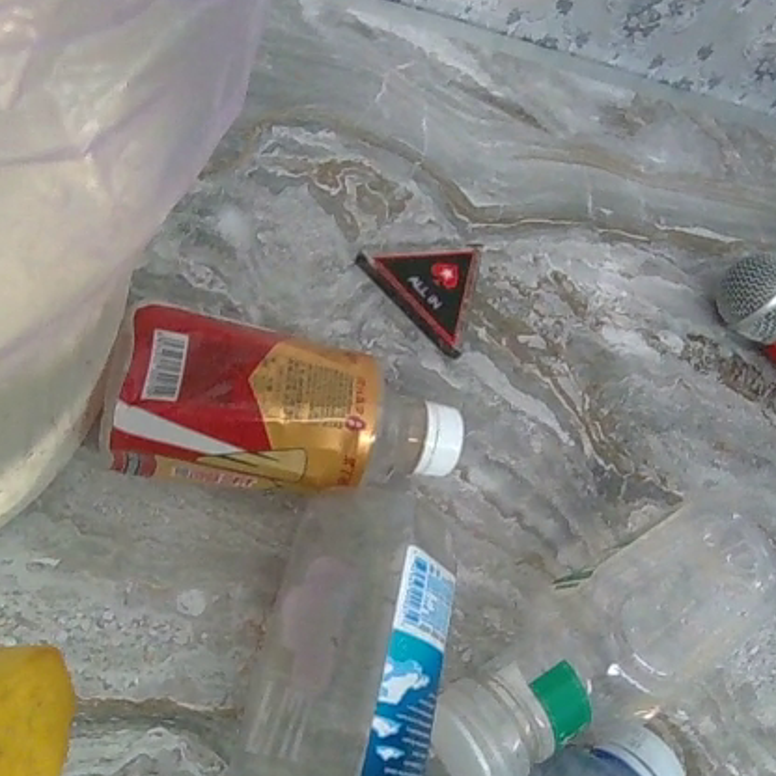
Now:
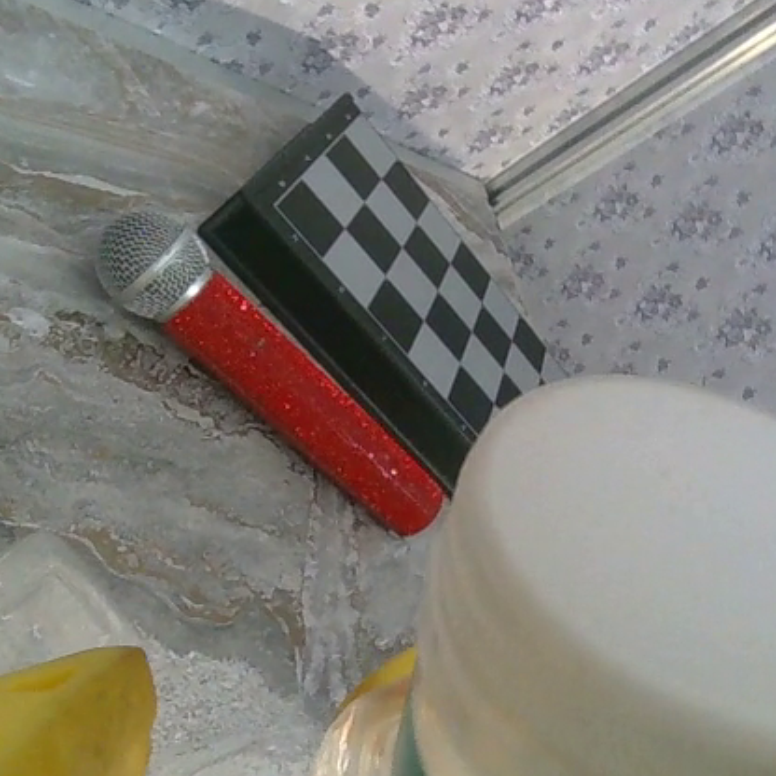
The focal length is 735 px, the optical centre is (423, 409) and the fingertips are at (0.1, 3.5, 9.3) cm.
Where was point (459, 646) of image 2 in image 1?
out of view
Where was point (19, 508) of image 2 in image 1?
[670, 479]
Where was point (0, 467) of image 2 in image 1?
[659, 447]
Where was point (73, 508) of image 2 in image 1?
[704, 485]
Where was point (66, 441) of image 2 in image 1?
[697, 433]
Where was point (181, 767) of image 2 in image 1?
out of view
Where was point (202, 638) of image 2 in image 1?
out of view
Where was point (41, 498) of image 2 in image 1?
[683, 474]
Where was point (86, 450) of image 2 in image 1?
[711, 442]
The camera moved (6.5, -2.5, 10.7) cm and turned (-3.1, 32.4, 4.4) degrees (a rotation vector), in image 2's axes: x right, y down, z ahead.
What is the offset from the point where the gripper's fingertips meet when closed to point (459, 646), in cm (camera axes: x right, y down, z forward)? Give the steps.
In image 1: out of view, so can't triangulate
Depth ≈ 6.8 cm
Right of the camera = (x - centre x) × depth / focal length = (459 - 423) × 6.8 / 735 = 0.3 cm
Down from the camera = (y - centre y) × depth / focal length = (646 - 409) × 6.8 / 735 = 2.2 cm
From the fingertips = (right, down, depth) - fingertips = (0.3, 2.2, 6.8) - (0.1, 3.5, 9.3) = (0.2, -1.3, -2.5) cm
Would closing now pinch that exact spot? no
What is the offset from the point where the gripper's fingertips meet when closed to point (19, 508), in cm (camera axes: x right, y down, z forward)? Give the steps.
In image 1: (670, 479)
Lens distortion: small
Without the rotation = (670, 479) rotated by (3.1, -32.4, -4.4) degrees = (245, 434)
Shift in x = 245 - 19 = 226 px
Pixels from centre = 245 - 423 = -178 px
Depth = (focal length × move right - pixels from centre × move ahead) / shift = (735 × 6.5 - (-178) × 10.7) / 226 = (4777.5 - (-1904.6)) / 226 = 6682.1 / 226 = 29.6 cm
Right of the camera = (x - centre x) × depth / focal length = (19 - 423) × 29.6 / 735 = -16.3 cm
Down from the camera = (y - centre y) × depth / focal length = (508 - 409) × 29.6 / 735 = 4.0 cm
From the fingertips = (right, down, depth) - fingertips = (-16.3, 4.0, 29.6) - (0.1, 3.5, 9.3) = (-16.4, 0.5, 20.3) cm
Would closing now pinch that exact spot? no
